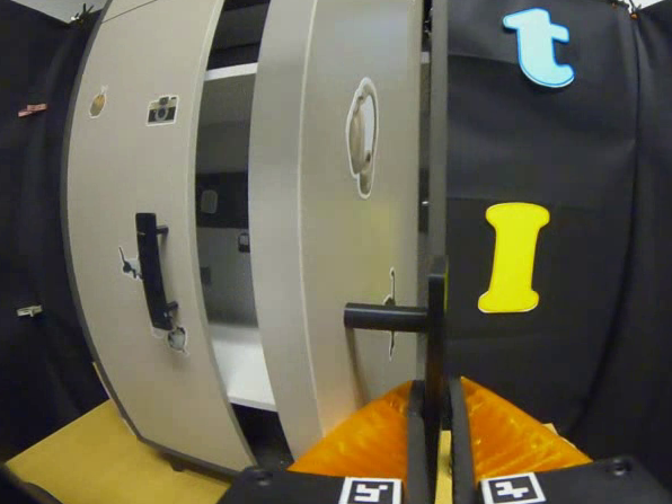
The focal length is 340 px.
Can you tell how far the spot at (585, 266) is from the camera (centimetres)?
~60.8 centimetres
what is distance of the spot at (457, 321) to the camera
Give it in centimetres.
~71.6 centimetres
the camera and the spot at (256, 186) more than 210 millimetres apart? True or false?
false
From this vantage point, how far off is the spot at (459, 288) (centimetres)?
~69.4 centimetres
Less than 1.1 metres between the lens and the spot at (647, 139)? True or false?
true
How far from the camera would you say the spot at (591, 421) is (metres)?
~0.659 metres
